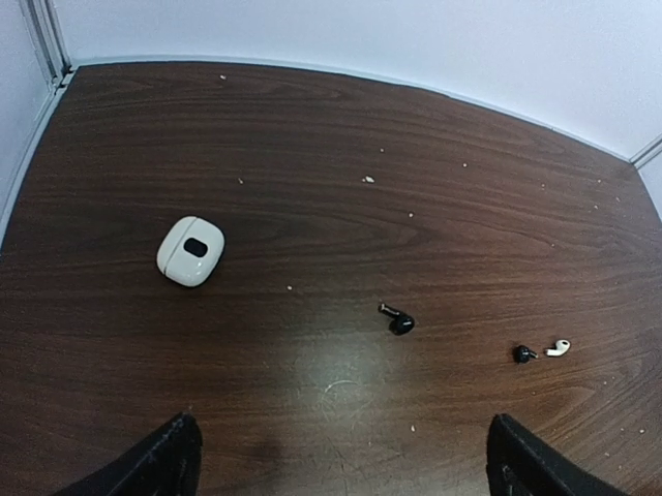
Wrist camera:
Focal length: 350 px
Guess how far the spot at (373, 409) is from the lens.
25.4 cm.
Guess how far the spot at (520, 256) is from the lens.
36.3 cm.
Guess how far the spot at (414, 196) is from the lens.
35.2 cm.
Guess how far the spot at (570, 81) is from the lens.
45.3 cm.
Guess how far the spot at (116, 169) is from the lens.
27.5 cm.
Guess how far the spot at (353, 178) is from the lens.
34.0 cm.
